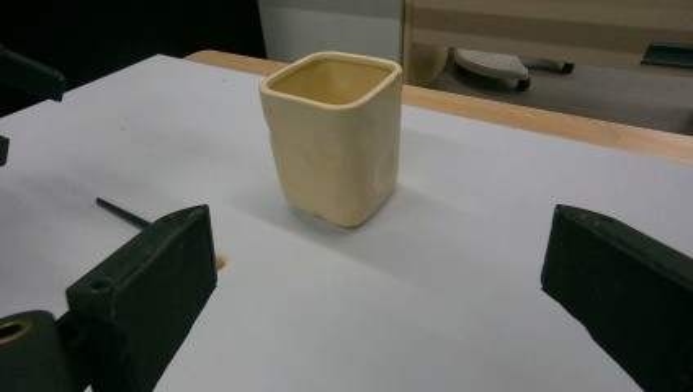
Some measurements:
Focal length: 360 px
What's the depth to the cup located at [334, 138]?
around 0.223 m

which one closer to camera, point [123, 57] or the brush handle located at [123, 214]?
the brush handle located at [123, 214]

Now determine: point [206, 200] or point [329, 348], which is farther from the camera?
point [206, 200]

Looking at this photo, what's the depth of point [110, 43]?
around 1.288 m

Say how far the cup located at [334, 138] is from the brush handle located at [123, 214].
around 0.214 m

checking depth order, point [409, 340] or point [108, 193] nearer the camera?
point [409, 340]

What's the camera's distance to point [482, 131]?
around 0.380 m

